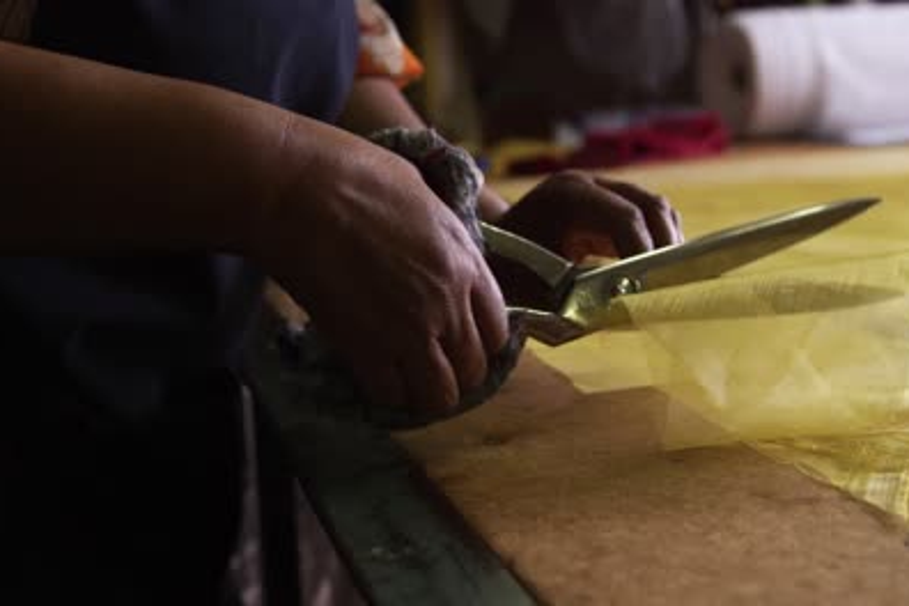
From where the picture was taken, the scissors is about 81 centimeters away.
